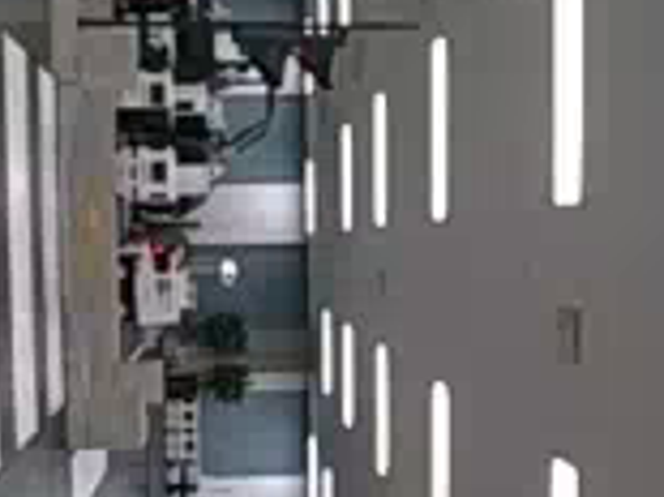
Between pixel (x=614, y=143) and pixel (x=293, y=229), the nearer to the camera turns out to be pixel (x=614, y=143).
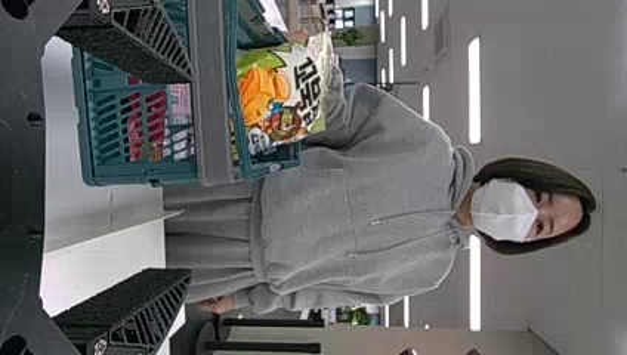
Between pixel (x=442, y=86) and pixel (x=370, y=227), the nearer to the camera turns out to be pixel (x=370, y=227).
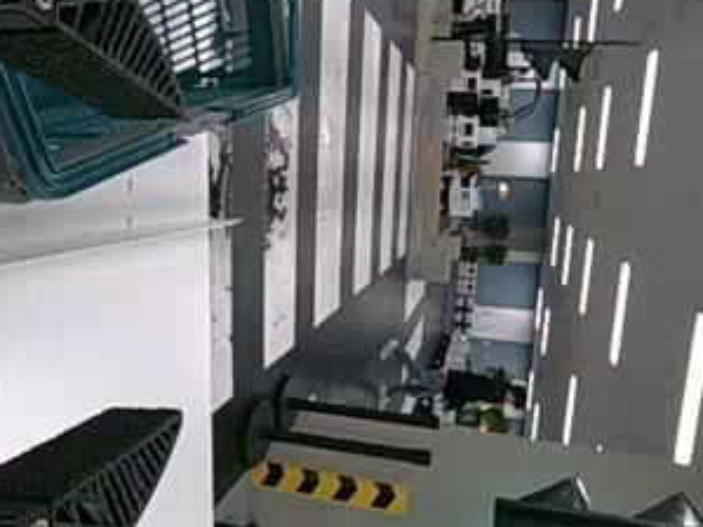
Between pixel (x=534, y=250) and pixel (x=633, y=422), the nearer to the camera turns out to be pixel (x=633, y=422).
